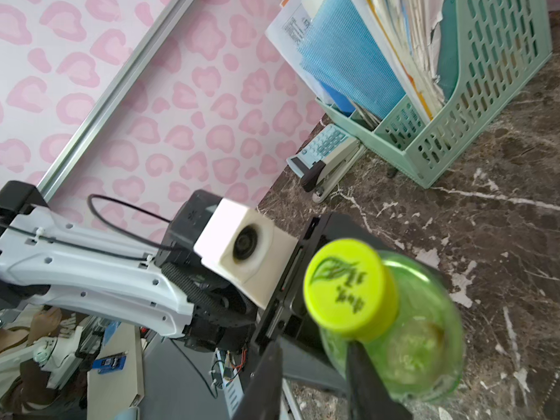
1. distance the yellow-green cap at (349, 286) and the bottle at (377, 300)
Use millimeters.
10 millimeters
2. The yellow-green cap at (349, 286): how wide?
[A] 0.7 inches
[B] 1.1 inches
[B]
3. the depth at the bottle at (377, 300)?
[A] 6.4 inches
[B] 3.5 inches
[B]
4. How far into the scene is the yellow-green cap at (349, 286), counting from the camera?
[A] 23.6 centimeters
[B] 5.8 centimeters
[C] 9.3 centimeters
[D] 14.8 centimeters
[C]
